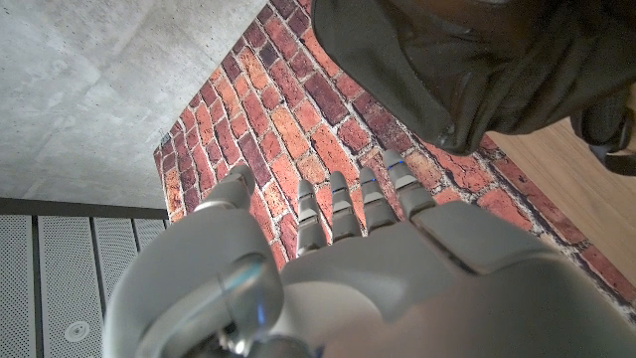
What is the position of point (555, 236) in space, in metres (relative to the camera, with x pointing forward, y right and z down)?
(0.386, 0.421, 0.082)

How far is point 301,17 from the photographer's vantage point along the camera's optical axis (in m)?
0.723

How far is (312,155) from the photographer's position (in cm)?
59.7

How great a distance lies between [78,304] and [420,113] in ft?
4.778

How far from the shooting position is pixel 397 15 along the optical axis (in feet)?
0.741

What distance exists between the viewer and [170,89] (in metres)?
0.956

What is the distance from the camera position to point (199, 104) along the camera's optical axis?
2.944ft

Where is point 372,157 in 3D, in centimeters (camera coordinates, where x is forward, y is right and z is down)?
(53.0, 14.1, -6.0)

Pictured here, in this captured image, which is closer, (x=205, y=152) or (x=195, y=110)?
(x=205, y=152)

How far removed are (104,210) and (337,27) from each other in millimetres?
1582

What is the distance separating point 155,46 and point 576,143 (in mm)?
1149

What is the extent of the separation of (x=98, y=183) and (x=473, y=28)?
1570mm

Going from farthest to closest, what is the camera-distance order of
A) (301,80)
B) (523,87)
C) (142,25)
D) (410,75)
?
(142,25), (301,80), (410,75), (523,87)

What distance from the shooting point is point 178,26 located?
2.646 feet

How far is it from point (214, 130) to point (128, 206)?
101.6cm

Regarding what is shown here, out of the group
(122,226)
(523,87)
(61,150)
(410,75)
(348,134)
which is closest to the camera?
(523,87)

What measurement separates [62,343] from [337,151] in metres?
1.271

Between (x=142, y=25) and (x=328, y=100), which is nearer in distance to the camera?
(x=328, y=100)

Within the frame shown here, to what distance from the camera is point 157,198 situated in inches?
57.11

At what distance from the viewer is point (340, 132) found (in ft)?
1.902

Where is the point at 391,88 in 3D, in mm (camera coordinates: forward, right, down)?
(263, 93, -106)

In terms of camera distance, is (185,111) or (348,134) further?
(185,111)

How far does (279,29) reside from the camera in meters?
0.757
